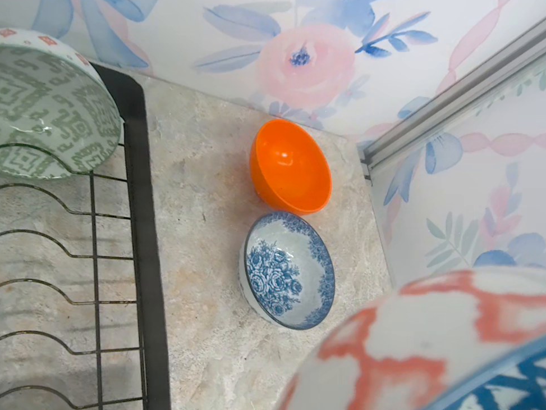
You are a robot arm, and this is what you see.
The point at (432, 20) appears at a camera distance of 48.4 cm.
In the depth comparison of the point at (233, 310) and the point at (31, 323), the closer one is the point at (31, 323).
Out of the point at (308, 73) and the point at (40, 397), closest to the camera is the point at (40, 397).
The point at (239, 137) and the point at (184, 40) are 12.0 cm apart.
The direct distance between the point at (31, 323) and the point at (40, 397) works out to 5.2 cm.
